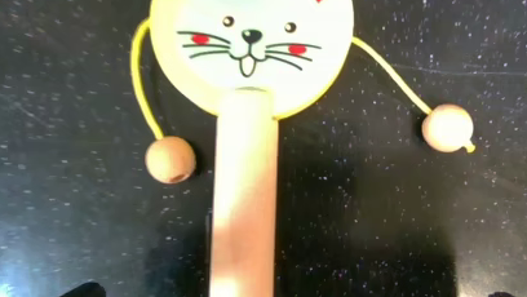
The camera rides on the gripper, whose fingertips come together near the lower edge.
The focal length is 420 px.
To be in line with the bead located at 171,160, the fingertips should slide 3.5 centimetres left.
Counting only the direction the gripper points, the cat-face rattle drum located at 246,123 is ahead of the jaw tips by 2.8 centimetres.
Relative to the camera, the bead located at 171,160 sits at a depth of 10.9 centimetres.
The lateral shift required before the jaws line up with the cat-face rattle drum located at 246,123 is 1.5 centimetres left.
